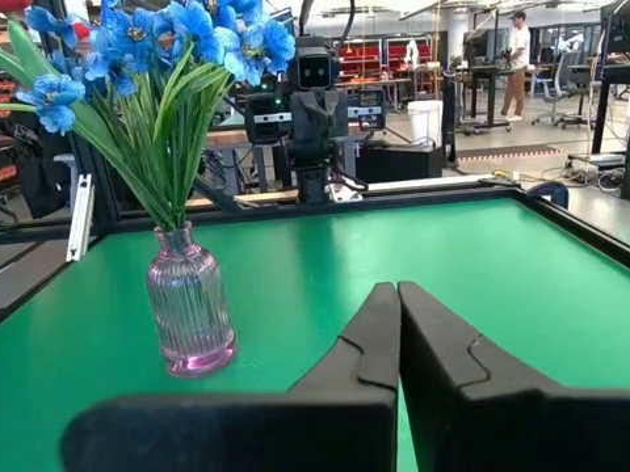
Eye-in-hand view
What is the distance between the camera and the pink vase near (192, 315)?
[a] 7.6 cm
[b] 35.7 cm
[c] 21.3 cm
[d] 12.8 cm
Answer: [b] 35.7 cm
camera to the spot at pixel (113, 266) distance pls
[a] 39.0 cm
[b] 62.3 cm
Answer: [b] 62.3 cm
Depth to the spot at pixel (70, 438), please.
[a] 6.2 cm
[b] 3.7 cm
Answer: [b] 3.7 cm
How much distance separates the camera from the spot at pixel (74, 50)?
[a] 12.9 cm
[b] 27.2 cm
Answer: [b] 27.2 cm
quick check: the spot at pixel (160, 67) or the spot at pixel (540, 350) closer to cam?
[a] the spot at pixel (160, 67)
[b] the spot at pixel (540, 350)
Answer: [a] the spot at pixel (160, 67)
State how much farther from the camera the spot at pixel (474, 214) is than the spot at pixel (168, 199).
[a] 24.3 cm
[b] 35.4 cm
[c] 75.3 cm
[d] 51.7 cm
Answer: [b] 35.4 cm
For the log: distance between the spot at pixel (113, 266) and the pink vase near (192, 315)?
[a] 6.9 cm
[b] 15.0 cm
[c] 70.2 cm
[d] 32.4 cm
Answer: [d] 32.4 cm
